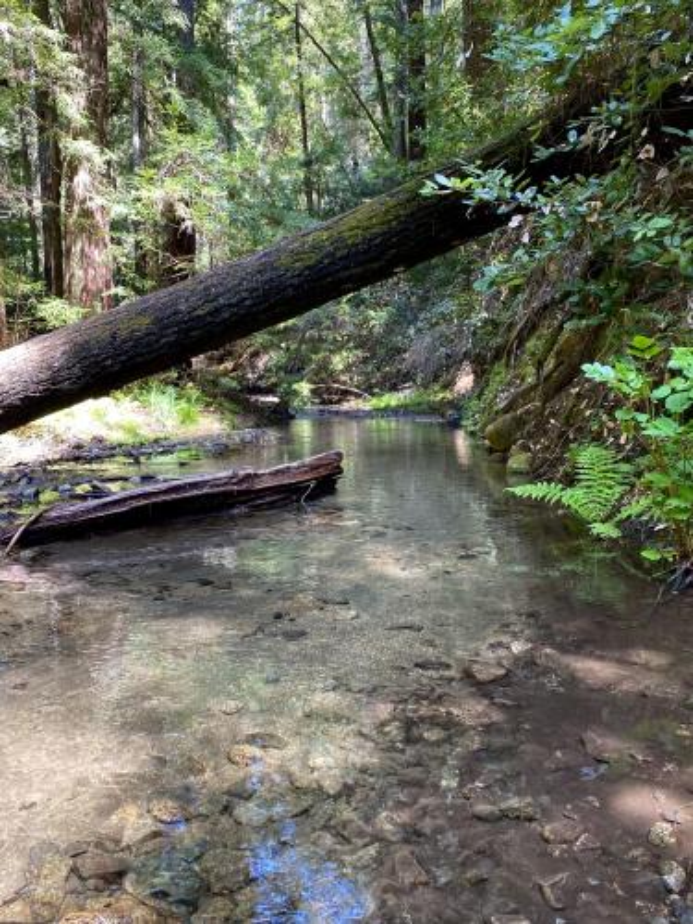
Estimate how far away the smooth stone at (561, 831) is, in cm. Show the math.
Endpoints: (541, 836), (582, 827)
Actual size ≈ 10.9 cm
Apparent size = √((582 - 541)² + (836 - 827)²) = 42 px
Focal length ≈ 690 px
Depth = focal length · actual size / apparent size = 690 · 10.9 / 42 = 179.1 cm
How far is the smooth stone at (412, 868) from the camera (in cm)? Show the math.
Endpoints: (397, 851), (419, 886)
Actual size ≈ 10.3 cm
Apparent size = √((419 - 397)² + (886 - 851)²) = 41 px
Depth = focal length · actual size / apparent size = 690 · 10.3 / 41 = 173.3 cm
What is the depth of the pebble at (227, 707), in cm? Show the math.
Endpoints: (211, 705), (243, 705)
Actual size ≈ 12.0 cm
Apparent size = 243 - 211 = 32 px
Depth = focal length · actual size / apparent size = 690 · 12.0 / 32 = 258.8 cm
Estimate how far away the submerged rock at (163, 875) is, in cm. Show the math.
Endpoints: (124, 882), (202, 882)
Actual size ≈ 19.0 cm
Apparent size = 202 - 124 = 78 px
Depth = focal length · actual size / apparent size = 690 · 19.0 / 78 = 168.1 cm
